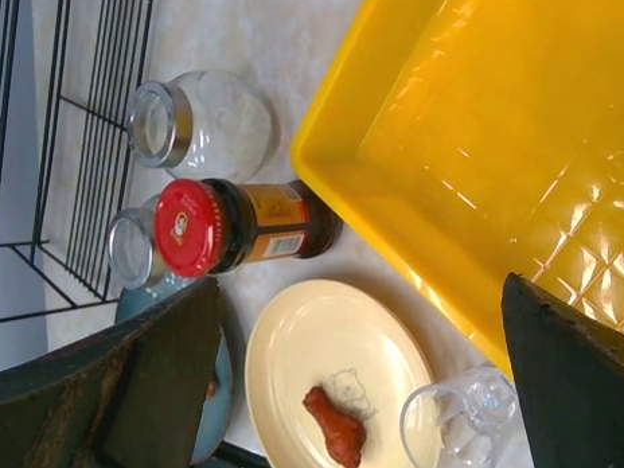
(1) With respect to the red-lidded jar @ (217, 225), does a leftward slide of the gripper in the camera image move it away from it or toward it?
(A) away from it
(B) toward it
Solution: (B)
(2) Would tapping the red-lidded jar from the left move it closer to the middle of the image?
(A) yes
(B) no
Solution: (A)
